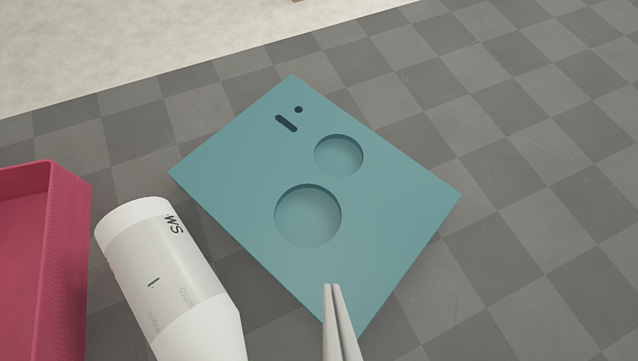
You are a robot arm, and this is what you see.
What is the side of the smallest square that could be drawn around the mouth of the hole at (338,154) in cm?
3.7 cm.
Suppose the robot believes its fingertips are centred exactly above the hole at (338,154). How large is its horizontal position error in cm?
10.3 cm.
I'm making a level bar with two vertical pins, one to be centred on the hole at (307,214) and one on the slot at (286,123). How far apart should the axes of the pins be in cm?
7.6 cm.
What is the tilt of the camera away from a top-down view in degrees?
26 degrees.
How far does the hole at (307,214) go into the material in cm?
0.7 cm.
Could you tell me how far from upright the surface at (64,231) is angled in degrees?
0 degrees.
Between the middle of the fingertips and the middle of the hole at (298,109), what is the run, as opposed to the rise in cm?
14.4 cm.
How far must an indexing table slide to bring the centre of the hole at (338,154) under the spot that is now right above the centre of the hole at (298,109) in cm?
5.1 cm.
